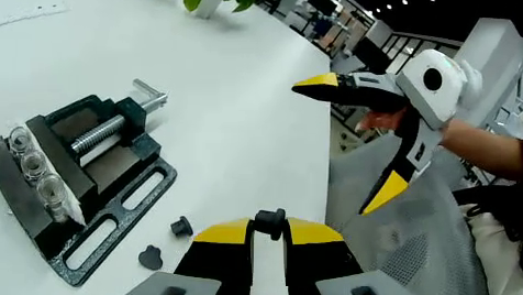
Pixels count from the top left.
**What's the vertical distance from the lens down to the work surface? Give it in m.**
It's 0.187 m up.

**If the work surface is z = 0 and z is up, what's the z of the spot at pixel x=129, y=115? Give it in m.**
Its height is 0.042 m.

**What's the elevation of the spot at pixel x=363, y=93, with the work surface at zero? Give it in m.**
Its height is 0.156 m.

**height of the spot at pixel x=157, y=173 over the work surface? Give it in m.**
It's 0.000 m up.

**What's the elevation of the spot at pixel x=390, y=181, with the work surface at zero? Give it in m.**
It's 0.121 m up.

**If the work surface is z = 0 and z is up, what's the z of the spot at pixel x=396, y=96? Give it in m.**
Its height is 0.178 m.

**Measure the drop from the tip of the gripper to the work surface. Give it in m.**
I'd estimate 0.094 m.

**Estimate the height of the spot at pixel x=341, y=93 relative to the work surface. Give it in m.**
It's 0.143 m up.

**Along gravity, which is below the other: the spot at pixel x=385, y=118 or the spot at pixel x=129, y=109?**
The spot at pixel x=129, y=109 is lower.

